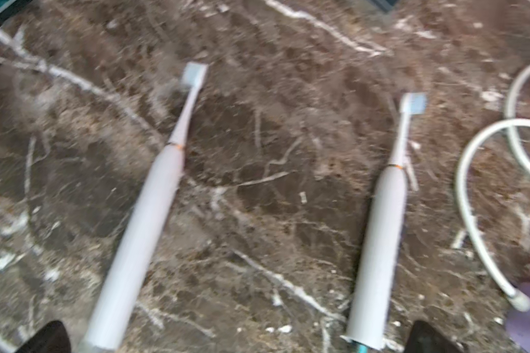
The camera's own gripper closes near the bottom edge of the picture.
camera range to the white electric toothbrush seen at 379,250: 26.5 cm
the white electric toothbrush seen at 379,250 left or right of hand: right
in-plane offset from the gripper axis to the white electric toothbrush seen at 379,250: right 11.2 cm and down 10.1 cm
